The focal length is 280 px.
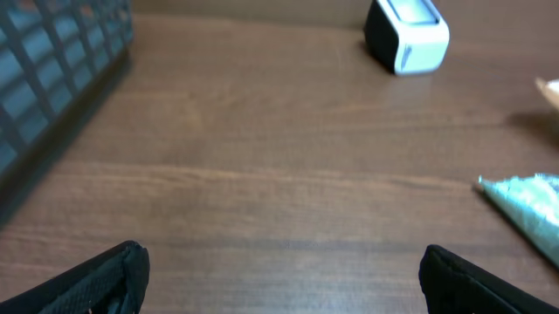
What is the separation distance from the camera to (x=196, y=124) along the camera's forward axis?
0.308m

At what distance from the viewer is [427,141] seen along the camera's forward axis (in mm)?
318

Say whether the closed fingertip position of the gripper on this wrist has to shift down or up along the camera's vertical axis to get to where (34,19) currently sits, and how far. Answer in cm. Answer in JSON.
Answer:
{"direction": "up", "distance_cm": 13.0}

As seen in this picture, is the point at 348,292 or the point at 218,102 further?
the point at 218,102

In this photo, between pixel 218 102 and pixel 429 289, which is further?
pixel 218 102

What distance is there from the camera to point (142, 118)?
307mm

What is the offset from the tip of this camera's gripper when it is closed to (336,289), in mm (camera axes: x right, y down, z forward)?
(40, 57, 101)

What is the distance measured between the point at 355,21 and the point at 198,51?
0.305 metres

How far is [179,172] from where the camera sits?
0.258m

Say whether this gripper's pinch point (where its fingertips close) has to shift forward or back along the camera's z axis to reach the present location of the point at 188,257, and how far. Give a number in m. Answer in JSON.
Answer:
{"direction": "forward", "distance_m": 0.107}

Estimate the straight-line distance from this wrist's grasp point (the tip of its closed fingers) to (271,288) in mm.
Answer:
112

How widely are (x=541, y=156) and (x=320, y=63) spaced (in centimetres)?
29.8

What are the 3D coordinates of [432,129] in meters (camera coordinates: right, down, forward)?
(0.182, -0.034, 0.336)

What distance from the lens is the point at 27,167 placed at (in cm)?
22.2

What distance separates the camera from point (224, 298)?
0.608ft

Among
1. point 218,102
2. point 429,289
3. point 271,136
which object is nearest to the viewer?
point 429,289

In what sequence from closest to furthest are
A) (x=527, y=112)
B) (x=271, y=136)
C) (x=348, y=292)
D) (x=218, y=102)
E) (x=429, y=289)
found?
(x=429, y=289) → (x=348, y=292) → (x=271, y=136) → (x=218, y=102) → (x=527, y=112)

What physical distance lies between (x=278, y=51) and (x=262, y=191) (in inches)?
11.12

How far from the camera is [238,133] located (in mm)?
302

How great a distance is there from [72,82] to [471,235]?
1.198 feet

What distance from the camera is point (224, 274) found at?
197 millimetres

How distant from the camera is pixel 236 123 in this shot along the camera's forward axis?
313 millimetres

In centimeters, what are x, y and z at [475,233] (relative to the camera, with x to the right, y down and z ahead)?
(16.5, 6.4, 23.7)

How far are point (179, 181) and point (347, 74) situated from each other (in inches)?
11.28

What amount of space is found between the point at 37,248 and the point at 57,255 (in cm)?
1.7

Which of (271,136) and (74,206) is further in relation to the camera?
(271,136)

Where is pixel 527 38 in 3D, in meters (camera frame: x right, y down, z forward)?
(0.494, -0.237, 0.560)
